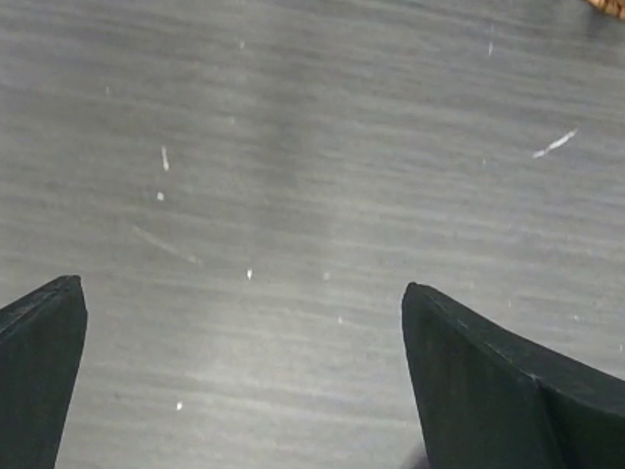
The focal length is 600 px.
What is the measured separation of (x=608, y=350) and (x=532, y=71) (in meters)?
0.145

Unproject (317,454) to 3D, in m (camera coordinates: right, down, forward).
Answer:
(0.002, 0.109, 0.300)

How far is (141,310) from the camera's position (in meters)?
0.278

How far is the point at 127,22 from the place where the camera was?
0.262 metres

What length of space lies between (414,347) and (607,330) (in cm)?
21.6

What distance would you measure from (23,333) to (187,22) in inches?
7.83

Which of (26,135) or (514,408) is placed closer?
(514,408)

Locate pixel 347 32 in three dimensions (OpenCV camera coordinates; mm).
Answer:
(16, -93, 278)

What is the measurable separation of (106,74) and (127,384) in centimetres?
14.6

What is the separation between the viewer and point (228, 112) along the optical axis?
0.274 metres

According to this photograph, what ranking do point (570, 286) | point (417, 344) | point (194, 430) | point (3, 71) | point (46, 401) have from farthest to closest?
point (570, 286) → point (194, 430) → point (3, 71) → point (417, 344) → point (46, 401)

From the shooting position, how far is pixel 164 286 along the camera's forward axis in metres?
0.279

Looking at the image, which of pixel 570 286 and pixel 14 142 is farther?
pixel 570 286

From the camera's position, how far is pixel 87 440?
282mm

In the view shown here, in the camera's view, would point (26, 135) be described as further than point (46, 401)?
Yes

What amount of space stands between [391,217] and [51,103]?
6.59 inches

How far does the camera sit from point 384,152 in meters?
0.287

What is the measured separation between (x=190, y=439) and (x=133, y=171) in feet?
0.434

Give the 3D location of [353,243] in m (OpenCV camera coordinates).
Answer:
(0.019, 0.004, 0.290)

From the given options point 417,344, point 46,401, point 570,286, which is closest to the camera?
point 46,401

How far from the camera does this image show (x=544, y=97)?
0.972ft

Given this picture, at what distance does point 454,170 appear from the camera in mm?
294

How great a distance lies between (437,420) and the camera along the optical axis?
12.5 cm
